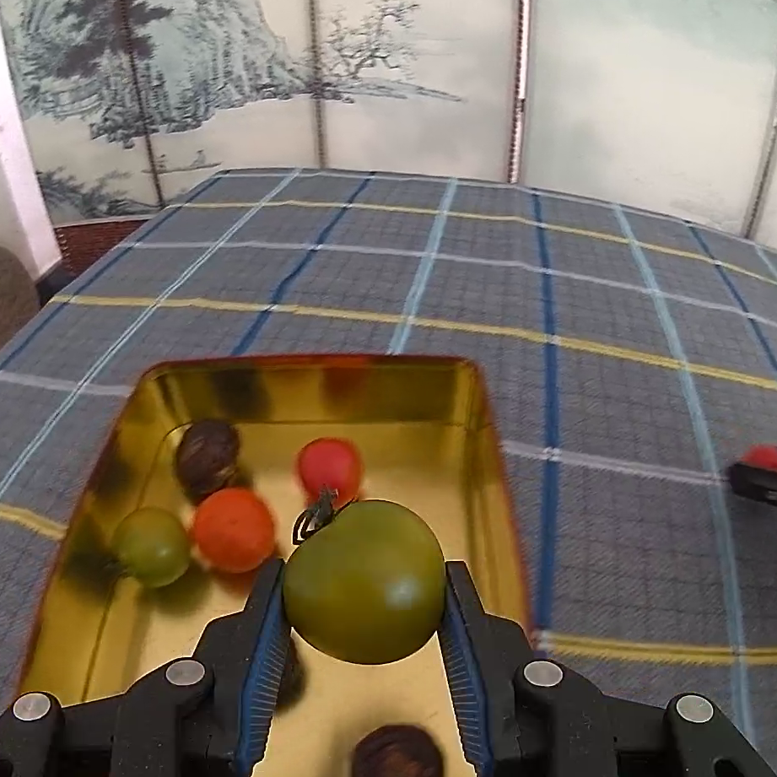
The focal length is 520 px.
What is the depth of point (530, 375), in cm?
31.9
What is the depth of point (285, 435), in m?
0.285
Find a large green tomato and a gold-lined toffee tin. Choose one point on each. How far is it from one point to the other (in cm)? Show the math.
Large green tomato: at (362, 585), depth ≈ 9.7 cm
Gold-lined toffee tin: at (493, 459), depth ≈ 21.7 cm
Gap across the image ≈ 6.0 cm
Depth gap = 21.7 - 9.7 = 12.0 cm
Straight-line distance = √(gap across the image² + depth gap²) = √(6.0² + 12.0²) = 13.4 cm
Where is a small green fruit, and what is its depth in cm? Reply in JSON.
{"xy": [152, 545], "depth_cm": 20.6}
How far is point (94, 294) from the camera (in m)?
0.424
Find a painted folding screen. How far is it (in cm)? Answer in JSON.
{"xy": [358, 37], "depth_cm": 83.8}
